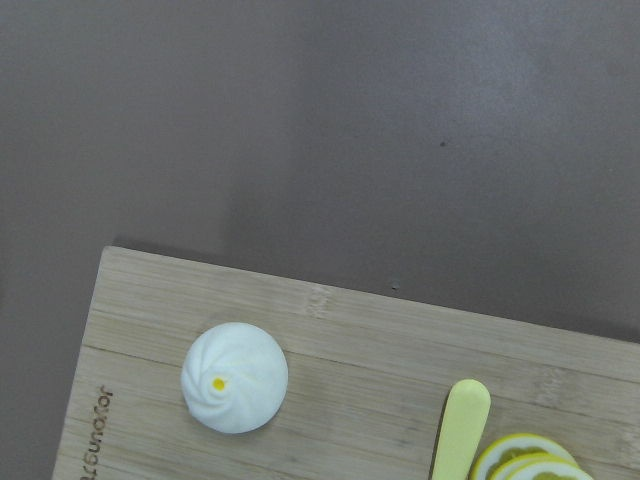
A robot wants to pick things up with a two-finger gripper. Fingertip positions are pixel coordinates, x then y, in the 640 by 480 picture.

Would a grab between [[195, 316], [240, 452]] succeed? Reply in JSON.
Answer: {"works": true}

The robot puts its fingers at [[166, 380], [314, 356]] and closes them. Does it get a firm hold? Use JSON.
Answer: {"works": true}

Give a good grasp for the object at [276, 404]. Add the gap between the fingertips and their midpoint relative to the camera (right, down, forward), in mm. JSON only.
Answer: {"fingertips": [[207, 310], [274, 440]], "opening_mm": 79, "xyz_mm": [-43, 74, 256]}

